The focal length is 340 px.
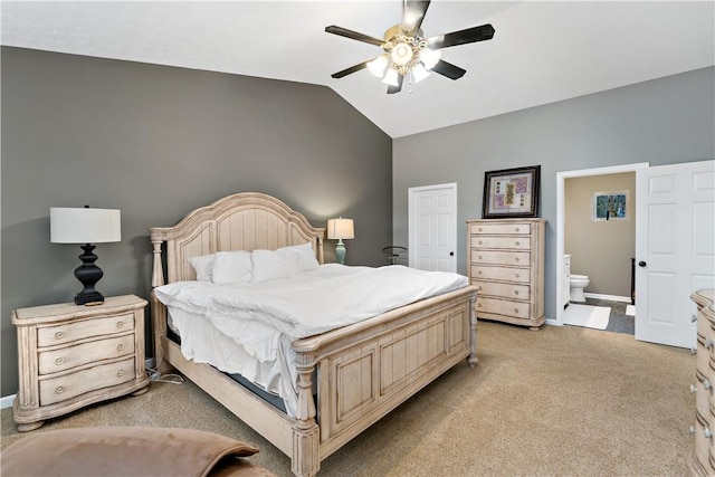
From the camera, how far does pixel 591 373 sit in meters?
3.02

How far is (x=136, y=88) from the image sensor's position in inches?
123

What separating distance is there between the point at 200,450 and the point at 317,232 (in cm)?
382

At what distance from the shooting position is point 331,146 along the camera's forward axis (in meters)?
4.89

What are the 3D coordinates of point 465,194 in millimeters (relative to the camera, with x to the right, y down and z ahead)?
(1651, -667, 5191)

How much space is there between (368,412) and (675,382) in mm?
2711

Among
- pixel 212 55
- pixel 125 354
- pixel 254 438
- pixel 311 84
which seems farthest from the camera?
pixel 311 84

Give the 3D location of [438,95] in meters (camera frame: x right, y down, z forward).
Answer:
(1.11, -1.97, 4.66)

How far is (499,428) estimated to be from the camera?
222 cm

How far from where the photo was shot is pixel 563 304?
4.59 metres

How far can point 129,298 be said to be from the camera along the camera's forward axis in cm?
282

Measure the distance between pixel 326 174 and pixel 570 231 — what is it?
15.7 ft

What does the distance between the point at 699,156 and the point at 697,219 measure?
2.18 feet

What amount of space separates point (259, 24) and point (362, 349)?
2.79 m

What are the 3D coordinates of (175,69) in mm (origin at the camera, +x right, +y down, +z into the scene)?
(-1802, -1674, 3365)

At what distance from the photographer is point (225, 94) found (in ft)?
12.3

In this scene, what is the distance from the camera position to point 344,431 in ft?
6.09

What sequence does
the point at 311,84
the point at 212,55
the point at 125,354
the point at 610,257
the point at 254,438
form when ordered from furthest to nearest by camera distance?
the point at 610,257, the point at 311,84, the point at 212,55, the point at 125,354, the point at 254,438

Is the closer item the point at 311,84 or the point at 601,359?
the point at 601,359

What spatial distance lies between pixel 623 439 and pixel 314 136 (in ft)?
14.1

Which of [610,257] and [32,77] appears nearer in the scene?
[32,77]

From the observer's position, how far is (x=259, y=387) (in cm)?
195
